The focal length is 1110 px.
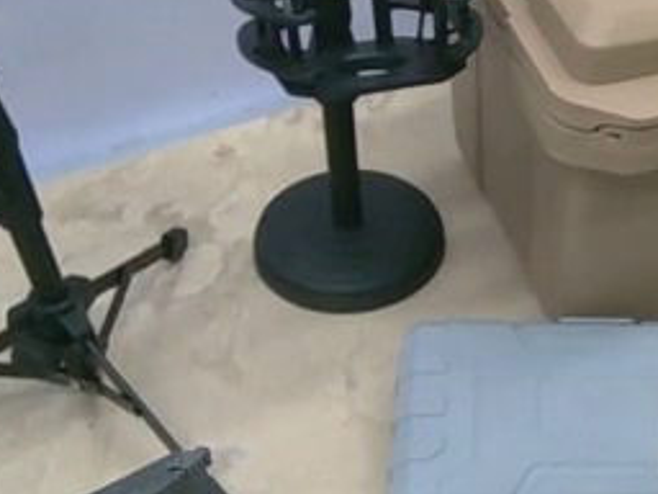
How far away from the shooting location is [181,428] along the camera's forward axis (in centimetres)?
58.3

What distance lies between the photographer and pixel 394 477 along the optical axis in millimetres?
495

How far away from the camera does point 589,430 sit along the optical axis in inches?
19.48

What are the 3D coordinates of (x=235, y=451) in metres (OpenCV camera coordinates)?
(-0.044, 0.101, 0.568)

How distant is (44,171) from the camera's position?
74.2cm

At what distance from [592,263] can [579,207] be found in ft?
0.135

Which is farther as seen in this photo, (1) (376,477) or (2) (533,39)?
(1) (376,477)

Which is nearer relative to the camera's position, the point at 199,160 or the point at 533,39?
the point at 533,39

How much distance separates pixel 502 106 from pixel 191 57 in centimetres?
24.8

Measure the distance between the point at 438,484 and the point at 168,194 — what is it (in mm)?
303

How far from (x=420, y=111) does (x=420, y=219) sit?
0.403 ft

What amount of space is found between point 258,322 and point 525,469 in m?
0.198

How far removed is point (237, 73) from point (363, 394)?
0.278 meters

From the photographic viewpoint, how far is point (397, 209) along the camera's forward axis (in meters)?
0.665

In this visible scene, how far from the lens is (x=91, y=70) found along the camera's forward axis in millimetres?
735

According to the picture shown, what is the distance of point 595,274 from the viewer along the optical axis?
535mm

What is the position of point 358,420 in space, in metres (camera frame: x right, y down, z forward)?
(0.016, 0.089, 0.574)

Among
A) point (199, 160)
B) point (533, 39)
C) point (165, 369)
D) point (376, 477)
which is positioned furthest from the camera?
point (199, 160)

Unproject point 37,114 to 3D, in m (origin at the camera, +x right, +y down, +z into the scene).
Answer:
(-0.171, -0.080, 0.739)

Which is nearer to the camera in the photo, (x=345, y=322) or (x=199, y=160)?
(x=345, y=322)

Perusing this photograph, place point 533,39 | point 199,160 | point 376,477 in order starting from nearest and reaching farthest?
1. point 533,39
2. point 376,477
3. point 199,160

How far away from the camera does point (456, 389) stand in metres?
0.521

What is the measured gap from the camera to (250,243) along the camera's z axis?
67.6 cm
